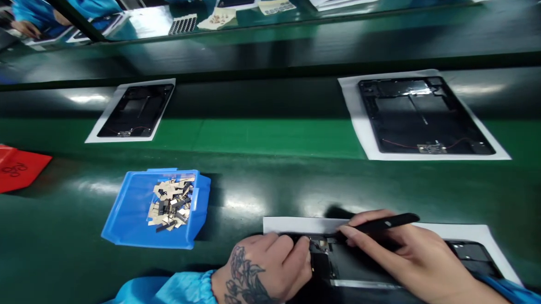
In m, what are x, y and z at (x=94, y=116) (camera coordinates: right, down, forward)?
(-0.512, -0.140, 0.355)

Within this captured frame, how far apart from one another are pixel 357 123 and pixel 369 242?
0.265 metres

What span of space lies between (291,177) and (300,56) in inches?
39.00

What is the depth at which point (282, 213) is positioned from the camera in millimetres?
236

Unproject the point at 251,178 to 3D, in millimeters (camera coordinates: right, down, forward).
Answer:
(-35, 65, 263)

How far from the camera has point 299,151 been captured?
0.986 ft

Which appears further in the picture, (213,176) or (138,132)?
(138,132)

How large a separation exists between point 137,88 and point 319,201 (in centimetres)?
62.4

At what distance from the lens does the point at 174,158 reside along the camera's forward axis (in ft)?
0.929

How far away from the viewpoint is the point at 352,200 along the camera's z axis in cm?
24.6

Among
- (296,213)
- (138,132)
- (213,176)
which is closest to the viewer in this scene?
(296,213)

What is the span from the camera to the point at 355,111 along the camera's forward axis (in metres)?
0.341

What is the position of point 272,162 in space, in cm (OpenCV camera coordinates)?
(0.2, 2.7, 28.0)

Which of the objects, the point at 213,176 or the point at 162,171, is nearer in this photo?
the point at 162,171

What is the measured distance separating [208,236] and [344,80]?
19.97 inches

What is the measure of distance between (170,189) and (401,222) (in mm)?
318

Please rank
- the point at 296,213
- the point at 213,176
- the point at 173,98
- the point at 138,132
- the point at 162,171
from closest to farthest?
1. the point at 162,171
2. the point at 296,213
3. the point at 213,176
4. the point at 138,132
5. the point at 173,98

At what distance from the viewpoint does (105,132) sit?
1.060 ft

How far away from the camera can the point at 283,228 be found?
0.223m

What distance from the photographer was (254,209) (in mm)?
235

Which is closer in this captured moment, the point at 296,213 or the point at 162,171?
the point at 162,171

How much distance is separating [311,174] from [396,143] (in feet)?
0.556

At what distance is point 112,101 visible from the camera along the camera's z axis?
1.237 feet
